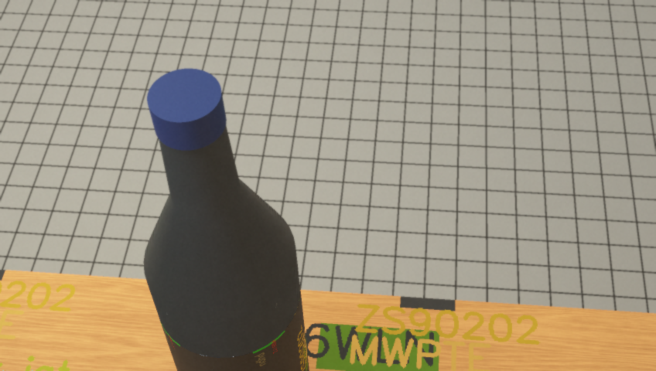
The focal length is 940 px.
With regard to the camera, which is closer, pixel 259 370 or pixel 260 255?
pixel 260 255

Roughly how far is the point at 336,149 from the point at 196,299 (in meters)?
1.27

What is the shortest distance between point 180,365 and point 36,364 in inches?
7.23

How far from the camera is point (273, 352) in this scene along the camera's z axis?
486mm

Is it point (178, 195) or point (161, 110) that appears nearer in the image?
point (161, 110)

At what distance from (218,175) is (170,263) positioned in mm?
61

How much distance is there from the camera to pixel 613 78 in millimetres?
1791

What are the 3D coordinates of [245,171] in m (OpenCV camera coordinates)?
(-0.147, -0.024, 1.680)

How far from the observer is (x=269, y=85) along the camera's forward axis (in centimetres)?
181.1

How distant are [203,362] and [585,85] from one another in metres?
1.44

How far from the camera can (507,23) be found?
1896 millimetres

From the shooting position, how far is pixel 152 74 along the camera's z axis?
1.84m

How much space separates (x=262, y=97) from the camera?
1793 mm

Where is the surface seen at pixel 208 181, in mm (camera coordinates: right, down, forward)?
(-51, -2, 400)

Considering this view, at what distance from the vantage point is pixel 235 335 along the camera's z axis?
45.7 centimetres

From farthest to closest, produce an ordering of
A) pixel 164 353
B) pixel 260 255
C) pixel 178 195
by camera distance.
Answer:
pixel 164 353 → pixel 260 255 → pixel 178 195

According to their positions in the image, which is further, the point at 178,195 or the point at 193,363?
the point at 193,363

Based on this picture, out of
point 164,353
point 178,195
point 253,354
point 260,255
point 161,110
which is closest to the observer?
point 161,110

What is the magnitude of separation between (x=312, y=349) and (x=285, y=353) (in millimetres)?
145

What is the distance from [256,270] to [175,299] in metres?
0.04

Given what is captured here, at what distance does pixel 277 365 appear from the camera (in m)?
0.50

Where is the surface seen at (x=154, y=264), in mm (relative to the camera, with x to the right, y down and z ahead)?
(-83, 38, 450)

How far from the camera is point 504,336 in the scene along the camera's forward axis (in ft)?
2.11
